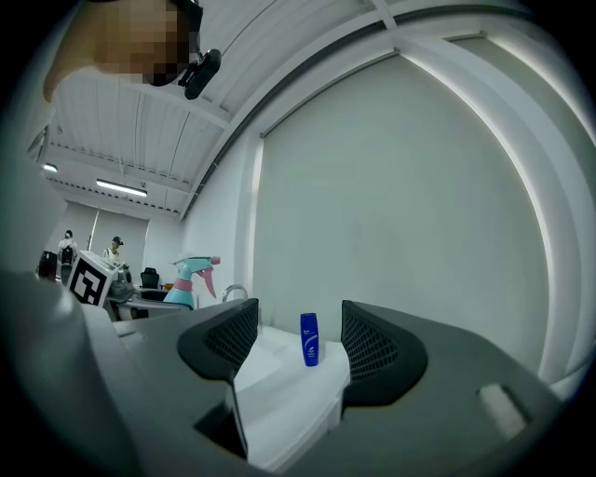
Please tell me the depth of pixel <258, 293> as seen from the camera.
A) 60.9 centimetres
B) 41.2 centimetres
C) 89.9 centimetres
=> C
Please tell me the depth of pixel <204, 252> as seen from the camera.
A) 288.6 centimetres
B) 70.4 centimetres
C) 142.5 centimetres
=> C
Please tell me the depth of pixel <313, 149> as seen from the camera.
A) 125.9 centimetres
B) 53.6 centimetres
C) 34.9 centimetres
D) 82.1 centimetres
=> D
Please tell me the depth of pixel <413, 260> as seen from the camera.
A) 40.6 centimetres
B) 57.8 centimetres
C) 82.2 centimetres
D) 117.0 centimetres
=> A
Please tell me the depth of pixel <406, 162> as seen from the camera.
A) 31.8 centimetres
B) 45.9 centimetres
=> B
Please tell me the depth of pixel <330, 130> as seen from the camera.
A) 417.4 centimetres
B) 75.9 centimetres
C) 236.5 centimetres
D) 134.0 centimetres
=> B
